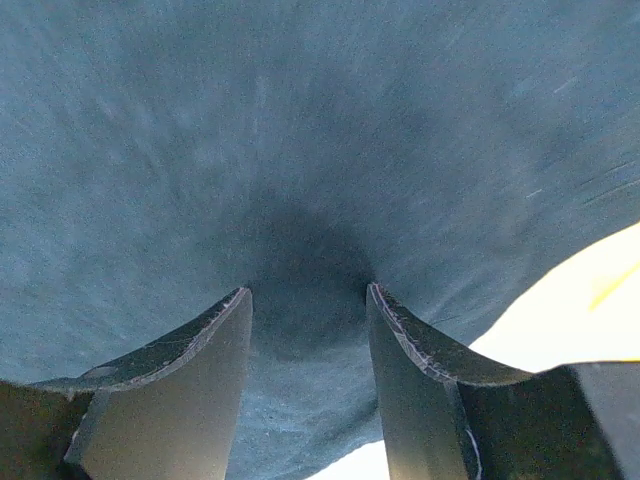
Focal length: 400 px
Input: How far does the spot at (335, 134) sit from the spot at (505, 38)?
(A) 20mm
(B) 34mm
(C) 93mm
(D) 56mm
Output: (D)
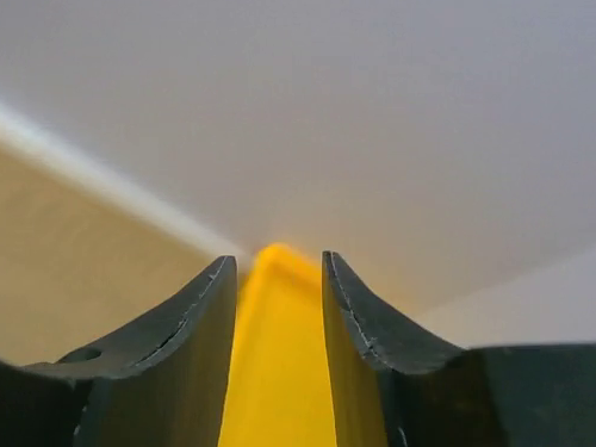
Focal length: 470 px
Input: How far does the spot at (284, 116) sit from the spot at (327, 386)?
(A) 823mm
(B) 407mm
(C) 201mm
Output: (B)
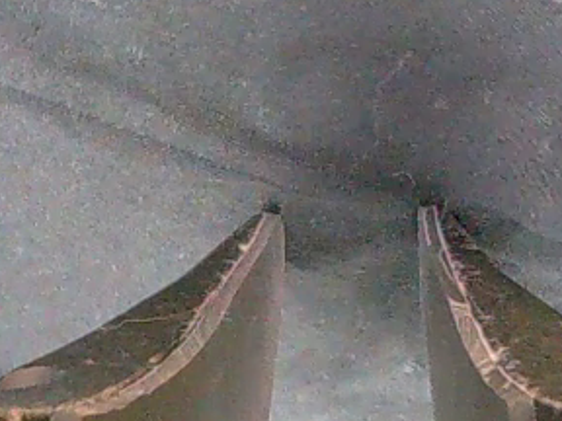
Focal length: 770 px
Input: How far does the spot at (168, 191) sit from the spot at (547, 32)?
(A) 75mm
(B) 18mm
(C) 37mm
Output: (A)
